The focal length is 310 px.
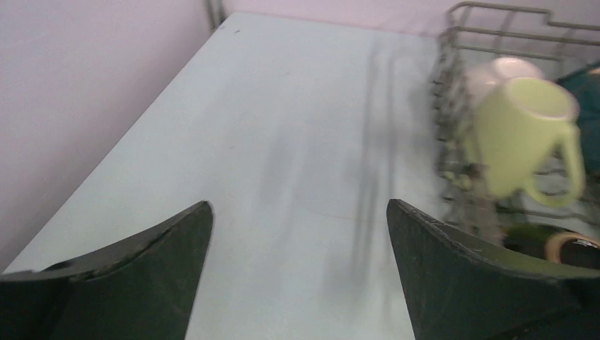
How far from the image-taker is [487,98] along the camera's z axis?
27.6 centimetres

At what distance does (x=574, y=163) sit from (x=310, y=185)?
0.24m

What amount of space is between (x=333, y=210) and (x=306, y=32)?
14.46 inches

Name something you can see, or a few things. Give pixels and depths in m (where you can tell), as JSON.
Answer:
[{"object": "dish rack", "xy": [453, 78]}, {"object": "yellow-green mug", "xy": [520, 130], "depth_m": 0.256}, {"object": "pale table", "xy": [269, 106], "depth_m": 0.420}]

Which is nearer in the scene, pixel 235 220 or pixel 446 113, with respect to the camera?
pixel 235 220

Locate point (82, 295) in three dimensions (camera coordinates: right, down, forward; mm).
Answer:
(-46, 26, 63)

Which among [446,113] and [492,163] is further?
[446,113]

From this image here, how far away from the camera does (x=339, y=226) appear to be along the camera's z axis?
30.9cm

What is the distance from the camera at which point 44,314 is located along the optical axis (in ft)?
0.18

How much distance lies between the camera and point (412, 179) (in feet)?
1.13

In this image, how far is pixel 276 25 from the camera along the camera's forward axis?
558 mm

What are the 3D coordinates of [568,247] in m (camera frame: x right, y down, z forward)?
(0.191, 0.055, 0.216)

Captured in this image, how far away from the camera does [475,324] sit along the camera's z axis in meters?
0.07

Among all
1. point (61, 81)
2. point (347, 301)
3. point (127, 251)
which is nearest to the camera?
point (127, 251)

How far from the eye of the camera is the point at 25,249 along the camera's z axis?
0.960 feet

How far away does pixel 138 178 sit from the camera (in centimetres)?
34.6

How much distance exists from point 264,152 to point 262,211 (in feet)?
0.27

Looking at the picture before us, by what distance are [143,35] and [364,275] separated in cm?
44.1
